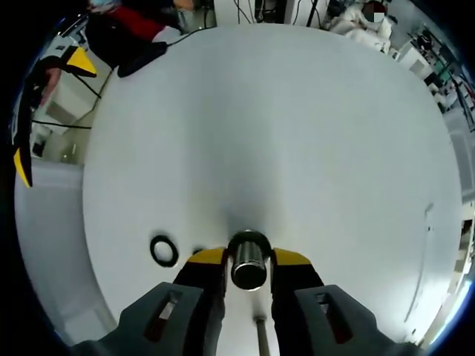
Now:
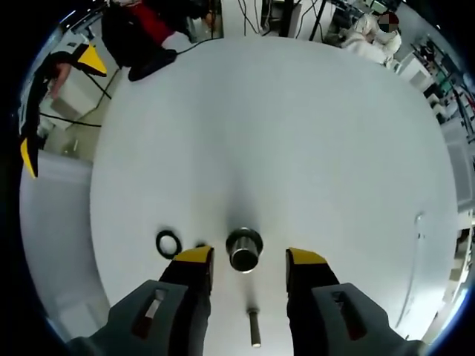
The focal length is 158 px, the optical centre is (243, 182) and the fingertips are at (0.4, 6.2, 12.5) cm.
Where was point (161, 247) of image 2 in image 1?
[155, 254]
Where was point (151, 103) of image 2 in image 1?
[141, 98]
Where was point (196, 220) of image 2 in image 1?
[192, 223]
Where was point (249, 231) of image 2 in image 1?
[254, 234]
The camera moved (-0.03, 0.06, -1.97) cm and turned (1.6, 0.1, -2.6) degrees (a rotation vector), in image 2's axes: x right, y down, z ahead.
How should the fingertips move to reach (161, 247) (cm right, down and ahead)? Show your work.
Same point in image 1: (155, 254)
Lens distortion: too large to triangulate
Estimated depth ≈ 15.4 cm
Right of the camera ≈ -9.5 cm
Down from the camera ≈ 7.6 cm
From the fingertips = (right, down, depth) − fingertips = (-9.5, 7.6, 15.4) − (0.4, 6.2, 12.5) = (-9.9, 1.4, 2.9) cm
Would the fingertips close on that exact spot? no
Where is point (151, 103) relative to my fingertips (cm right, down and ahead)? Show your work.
Same point in image 1: (141, 98)
Lens distortion: too large to triangulate
Estimated depth ≈ 19.8 cm
Right of the camera ≈ -14.6 cm
Down from the camera ≈ -12.6 cm
From the fingertips = (right, down, depth) − fingertips = (-14.6, -12.6, 19.8) − (0.4, 6.2, 12.5) = (-15.0, -18.8, 7.3) cm
Would the fingertips close on that exact spot? no
